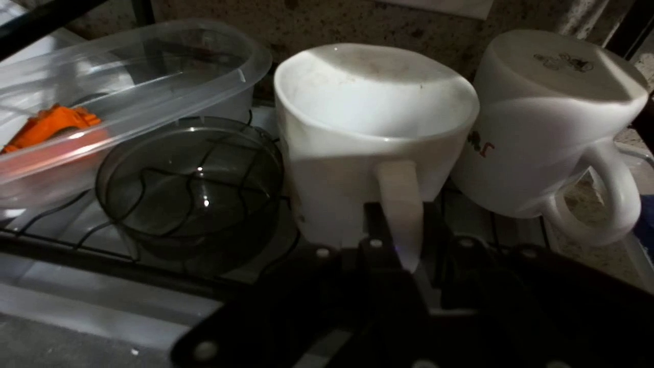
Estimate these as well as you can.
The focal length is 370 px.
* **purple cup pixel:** Not in this picture.
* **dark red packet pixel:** Not in this picture.
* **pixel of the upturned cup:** x=536, y=143
